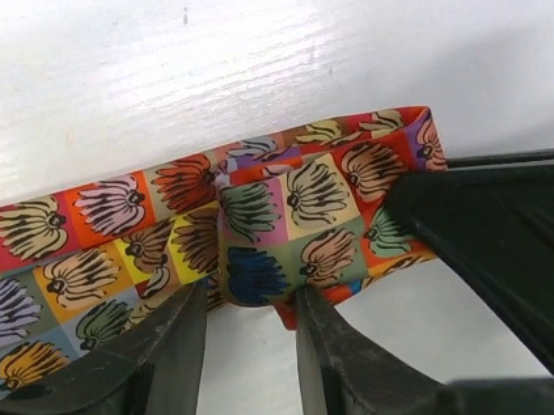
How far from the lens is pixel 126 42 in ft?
0.496

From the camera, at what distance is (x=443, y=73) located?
0.192 metres

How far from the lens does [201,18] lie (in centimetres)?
15.8

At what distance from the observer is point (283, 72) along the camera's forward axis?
0.169m

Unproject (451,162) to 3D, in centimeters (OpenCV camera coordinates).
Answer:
(5.8, -1.5, 17.2)

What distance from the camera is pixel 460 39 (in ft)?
0.633

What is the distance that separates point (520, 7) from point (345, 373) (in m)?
0.179

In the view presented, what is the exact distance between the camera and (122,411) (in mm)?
86

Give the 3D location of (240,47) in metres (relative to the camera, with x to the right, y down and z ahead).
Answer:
(-0.012, -0.050, 0.163)

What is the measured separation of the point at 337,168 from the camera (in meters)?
0.141

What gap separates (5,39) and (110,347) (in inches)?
3.70

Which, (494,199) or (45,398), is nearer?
(45,398)

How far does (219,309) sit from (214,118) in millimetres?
62

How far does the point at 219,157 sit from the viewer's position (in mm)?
152

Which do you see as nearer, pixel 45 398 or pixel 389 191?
pixel 45 398

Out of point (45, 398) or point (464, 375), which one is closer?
point (45, 398)

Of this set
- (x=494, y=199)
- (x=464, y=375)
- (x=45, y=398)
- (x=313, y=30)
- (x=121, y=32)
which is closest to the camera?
(x=45, y=398)

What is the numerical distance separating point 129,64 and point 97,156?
0.028 meters

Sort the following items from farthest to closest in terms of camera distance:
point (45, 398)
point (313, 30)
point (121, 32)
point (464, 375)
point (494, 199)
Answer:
point (464, 375)
point (313, 30)
point (121, 32)
point (494, 199)
point (45, 398)

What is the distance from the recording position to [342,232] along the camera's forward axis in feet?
0.462

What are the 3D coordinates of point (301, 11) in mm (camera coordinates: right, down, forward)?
(8, -63, 170)

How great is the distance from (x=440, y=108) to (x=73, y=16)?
128 millimetres

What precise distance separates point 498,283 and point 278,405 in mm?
89
